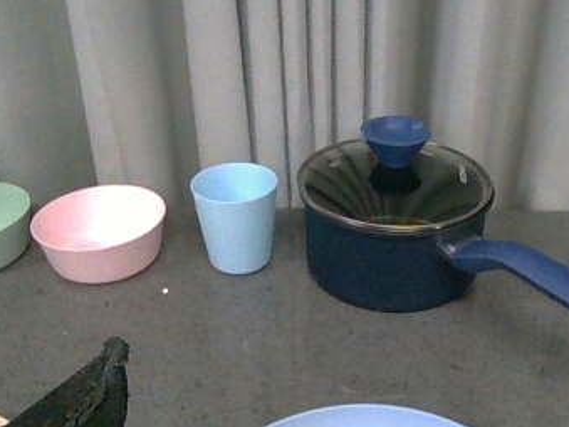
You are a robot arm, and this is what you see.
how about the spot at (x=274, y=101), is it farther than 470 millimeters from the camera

Yep.

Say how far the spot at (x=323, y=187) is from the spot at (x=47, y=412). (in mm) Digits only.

495

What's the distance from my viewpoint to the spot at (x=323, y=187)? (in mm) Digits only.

572

